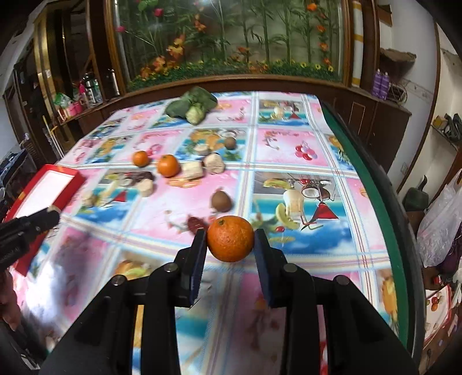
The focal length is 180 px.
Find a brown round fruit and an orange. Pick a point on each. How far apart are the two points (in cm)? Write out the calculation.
Brown round fruit: at (220, 201), depth ≈ 19.8 cm
Orange: at (230, 234), depth ≈ 11.3 cm
Offset across the image ≈ 2.0 cm
Depth offset = 19.8 − 11.3 = 8.5 cm
Total distance = √(offset across the image² + depth offset²) = √(2.0² + 8.5²) = 8.7 cm
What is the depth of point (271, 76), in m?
0.99
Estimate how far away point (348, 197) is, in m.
0.21
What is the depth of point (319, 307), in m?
0.11
